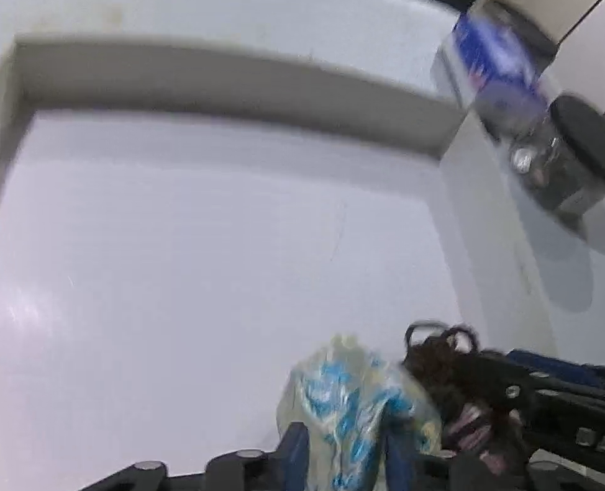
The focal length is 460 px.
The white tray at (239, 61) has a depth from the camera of 28.1 cm.
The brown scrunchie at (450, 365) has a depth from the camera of 21.2 cm.
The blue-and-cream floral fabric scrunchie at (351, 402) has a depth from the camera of 14.1 cm.
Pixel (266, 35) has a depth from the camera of 38.3 cm.
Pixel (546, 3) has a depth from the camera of 172.6 cm.
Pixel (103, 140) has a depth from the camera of 26.7 cm.
